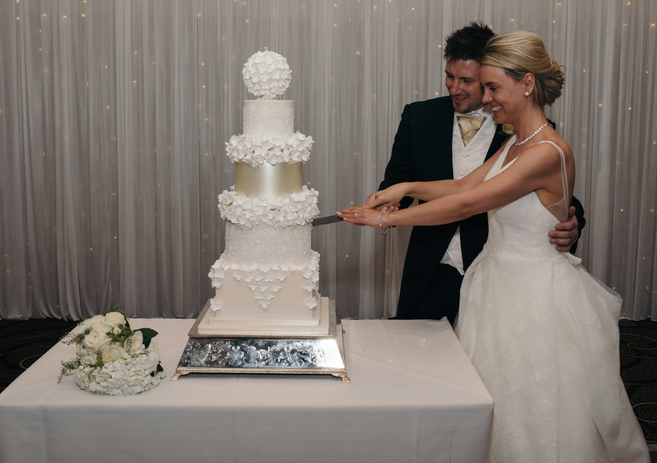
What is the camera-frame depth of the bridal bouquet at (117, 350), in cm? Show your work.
Edge pixels: (59, 375), (165, 374)
Physical size across the line of sight ≈ 34.8 cm
Size in pixels = √((165 - 59)² + (375 - 374)²) = 106 px
Focal length ≈ 540 px
Depth = focal length · physical size / size in pixels = 540 · 34.8 / 106 = 177.3 cm
